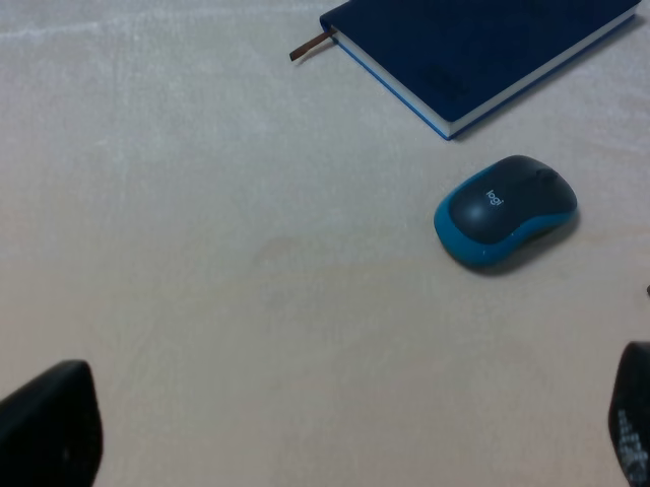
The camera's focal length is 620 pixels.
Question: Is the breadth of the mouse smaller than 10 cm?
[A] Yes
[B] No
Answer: [A] Yes

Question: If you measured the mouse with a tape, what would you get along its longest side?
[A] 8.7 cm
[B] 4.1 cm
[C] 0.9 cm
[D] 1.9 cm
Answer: [A] 8.7 cm

